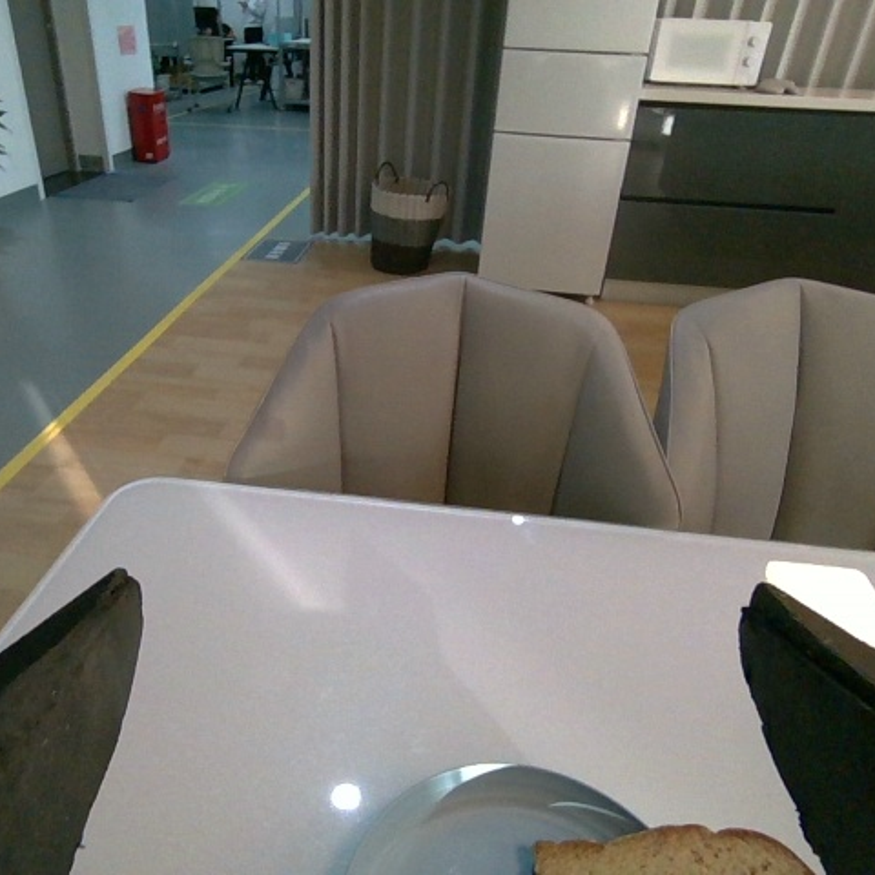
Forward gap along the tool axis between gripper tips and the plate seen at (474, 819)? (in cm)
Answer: 19.0
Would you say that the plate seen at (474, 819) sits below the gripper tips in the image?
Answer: yes
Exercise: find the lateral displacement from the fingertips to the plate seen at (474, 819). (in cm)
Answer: 5.4 right
